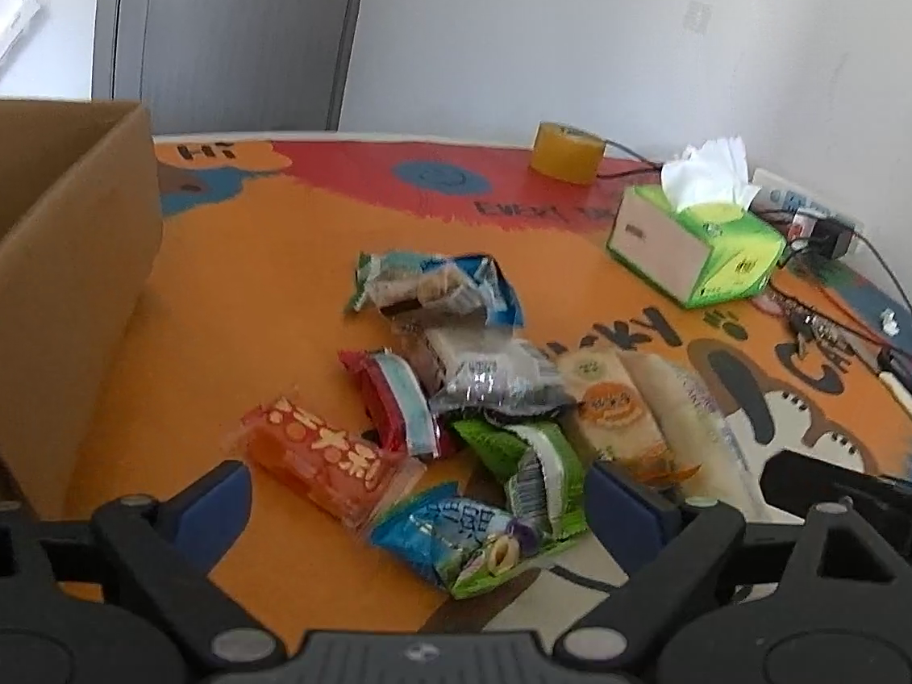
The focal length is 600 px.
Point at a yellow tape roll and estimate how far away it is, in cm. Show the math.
Position in the image: (567, 153)
Opposite edges: (534, 145), (599, 162)
Span in the image = sqrt((599 - 534)^2 + (162 - 145)^2) = 67 px
Actual span ≈ 7.3 cm
Depth = focal length * actual span / span in the image = 600 * 7.3 / 67 = 65.4 cm
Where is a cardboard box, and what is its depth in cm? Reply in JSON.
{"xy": [705, 256], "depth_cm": 38.8}
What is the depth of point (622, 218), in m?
0.449
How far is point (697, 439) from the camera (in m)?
0.237
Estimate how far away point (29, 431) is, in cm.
13.9
